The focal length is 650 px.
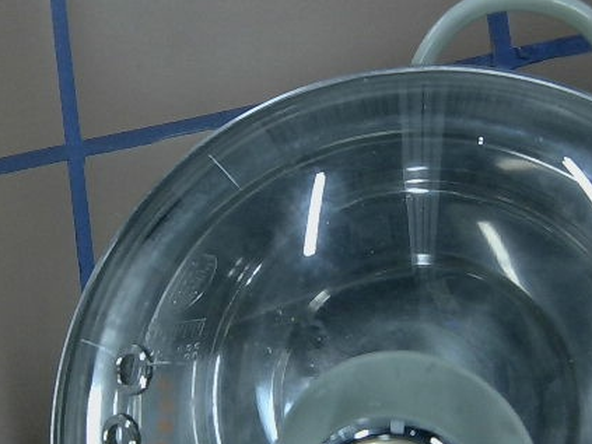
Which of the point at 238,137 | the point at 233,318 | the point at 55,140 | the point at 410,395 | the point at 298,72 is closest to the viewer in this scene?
the point at 410,395

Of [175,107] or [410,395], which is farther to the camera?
[175,107]

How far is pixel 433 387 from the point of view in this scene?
0.159 m

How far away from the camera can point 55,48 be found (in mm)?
390

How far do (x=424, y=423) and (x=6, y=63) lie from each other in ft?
1.151

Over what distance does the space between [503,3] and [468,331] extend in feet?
0.431

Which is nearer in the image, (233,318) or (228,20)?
(233,318)

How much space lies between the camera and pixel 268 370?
25.8 centimetres

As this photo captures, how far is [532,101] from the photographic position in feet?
0.646

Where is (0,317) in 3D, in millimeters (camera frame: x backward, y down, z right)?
(-382, 56, -173)

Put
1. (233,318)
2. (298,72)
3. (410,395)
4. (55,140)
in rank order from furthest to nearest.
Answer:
(55,140), (298,72), (233,318), (410,395)

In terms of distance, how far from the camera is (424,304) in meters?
0.274

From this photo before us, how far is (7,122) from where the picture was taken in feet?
1.288

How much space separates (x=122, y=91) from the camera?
377 millimetres

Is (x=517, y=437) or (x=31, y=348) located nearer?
(x=517, y=437)

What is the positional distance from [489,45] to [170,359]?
0.736 feet

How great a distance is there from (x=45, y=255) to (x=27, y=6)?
150mm

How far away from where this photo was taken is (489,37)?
13.09 inches

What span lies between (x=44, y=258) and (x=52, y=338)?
46 millimetres

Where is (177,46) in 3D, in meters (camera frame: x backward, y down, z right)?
(-0.372, -0.098, -0.067)

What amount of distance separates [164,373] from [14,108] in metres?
0.236

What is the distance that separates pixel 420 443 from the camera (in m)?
0.142

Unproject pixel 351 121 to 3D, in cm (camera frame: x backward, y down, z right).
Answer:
(-21.7, -3.3, 1.9)
